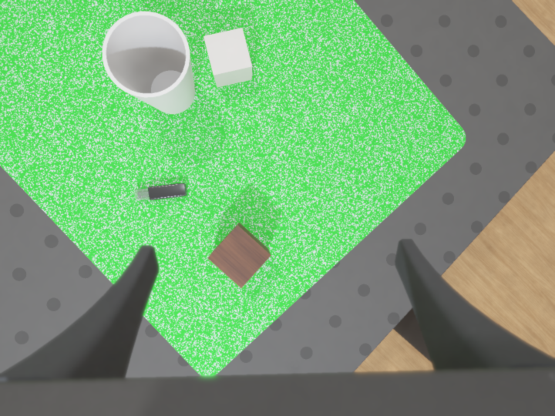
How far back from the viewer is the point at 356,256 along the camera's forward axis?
431mm

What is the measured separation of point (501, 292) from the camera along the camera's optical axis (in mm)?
1134

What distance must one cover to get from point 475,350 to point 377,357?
44.90 inches

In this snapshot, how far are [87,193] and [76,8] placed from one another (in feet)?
0.663

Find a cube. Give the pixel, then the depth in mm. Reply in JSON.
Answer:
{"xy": [229, 57], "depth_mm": 377}

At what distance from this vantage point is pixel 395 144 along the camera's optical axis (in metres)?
0.432

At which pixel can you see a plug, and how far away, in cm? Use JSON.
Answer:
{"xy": [161, 192], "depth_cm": 40.1}

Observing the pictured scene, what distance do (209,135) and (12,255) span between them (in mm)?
250

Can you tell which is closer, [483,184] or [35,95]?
[35,95]

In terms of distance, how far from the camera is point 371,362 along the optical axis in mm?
1107

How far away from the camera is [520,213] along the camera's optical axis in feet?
3.725

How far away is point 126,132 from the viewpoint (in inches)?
16.12

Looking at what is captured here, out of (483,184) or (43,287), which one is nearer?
(43,287)

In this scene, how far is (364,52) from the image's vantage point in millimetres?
428

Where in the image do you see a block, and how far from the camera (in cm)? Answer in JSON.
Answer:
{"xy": [240, 255], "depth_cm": 36.6}

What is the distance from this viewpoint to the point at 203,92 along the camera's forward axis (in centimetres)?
41.5

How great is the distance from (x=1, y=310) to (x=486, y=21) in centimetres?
64.2

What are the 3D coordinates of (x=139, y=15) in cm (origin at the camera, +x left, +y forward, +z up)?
(11.6, 30.9, 16.1)

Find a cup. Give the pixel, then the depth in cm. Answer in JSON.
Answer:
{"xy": [150, 61], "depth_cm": 37.8}

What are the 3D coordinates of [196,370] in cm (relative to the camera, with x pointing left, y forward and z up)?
(9.2, 41.9, -18.4)

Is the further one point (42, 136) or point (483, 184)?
point (483, 184)
